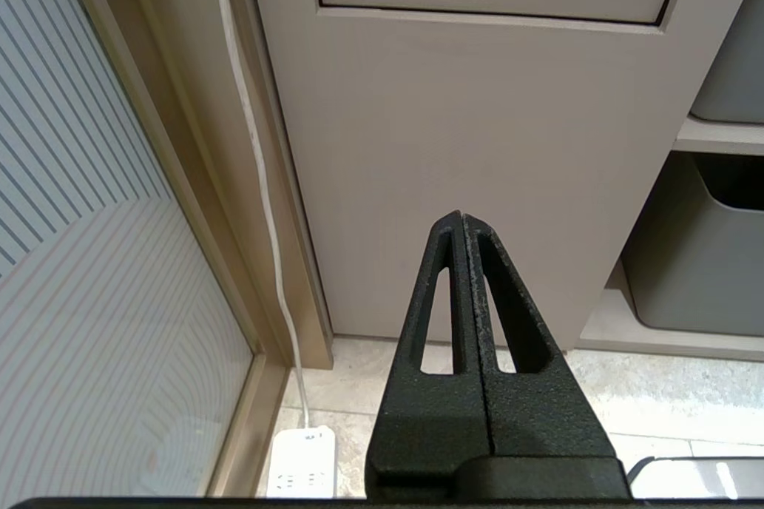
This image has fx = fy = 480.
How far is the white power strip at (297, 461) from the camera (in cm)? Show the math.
True span ≈ 9.7 cm
Edge pixels: (270, 461), (335, 462)
Span in pixels = sqrt((335 - 270)^2 + (462 - 461)^2) = 65 px
Depth = focal length * true span / span in pixels = 480 * 9.7 / 65 = 71.6 cm
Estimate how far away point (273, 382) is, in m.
0.771
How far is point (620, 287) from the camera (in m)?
0.901
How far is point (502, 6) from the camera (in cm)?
42.7
